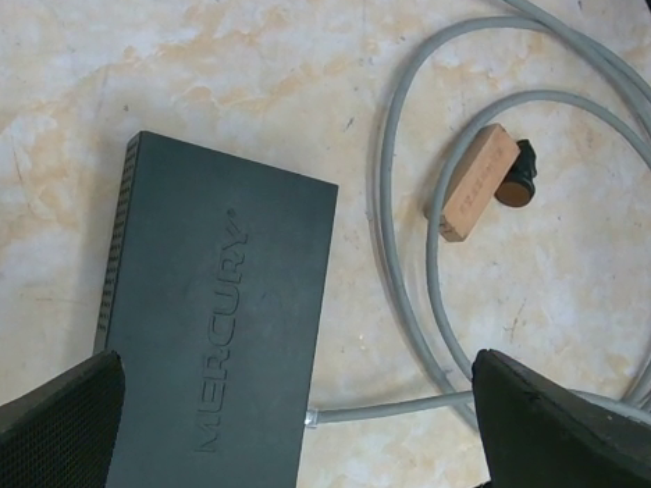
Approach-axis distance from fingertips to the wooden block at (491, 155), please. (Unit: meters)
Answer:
Still 0.214 m.
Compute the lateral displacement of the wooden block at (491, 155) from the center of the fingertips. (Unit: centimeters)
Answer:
Roughly 11.6 cm to the right.
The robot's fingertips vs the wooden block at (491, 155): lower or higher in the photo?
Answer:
In the photo, the robot's fingertips appear lower than the wooden block at (491, 155).
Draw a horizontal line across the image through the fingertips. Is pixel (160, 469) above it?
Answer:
No.
